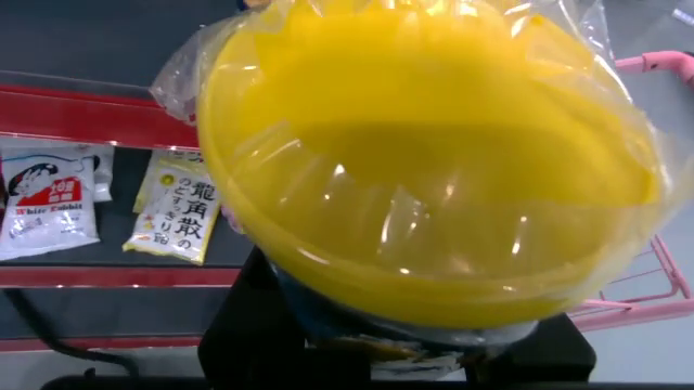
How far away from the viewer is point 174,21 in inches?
12.41

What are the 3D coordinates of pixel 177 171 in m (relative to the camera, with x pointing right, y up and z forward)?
(-0.319, 0.048, 0.675)

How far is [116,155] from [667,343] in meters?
1.912

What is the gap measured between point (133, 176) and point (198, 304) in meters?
0.446

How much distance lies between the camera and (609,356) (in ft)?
4.219

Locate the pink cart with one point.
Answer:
(656, 65)

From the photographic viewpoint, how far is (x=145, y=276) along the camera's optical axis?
0.622 meters

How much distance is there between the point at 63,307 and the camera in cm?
90.0

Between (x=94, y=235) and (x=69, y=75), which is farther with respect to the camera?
(x=94, y=235)

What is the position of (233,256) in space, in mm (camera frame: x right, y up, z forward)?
(-205, -109, 652)

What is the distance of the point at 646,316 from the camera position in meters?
0.500

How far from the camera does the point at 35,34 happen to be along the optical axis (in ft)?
0.891

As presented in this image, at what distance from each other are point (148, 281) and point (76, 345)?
0.448 metres

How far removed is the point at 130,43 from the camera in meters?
0.288

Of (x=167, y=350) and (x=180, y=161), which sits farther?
(x=167, y=350)

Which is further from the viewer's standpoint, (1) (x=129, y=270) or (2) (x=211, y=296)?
(2) (x=211, y=296)

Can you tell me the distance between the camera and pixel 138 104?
0.878 feet

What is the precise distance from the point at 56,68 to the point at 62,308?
2.938ft

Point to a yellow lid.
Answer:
(422, 172)
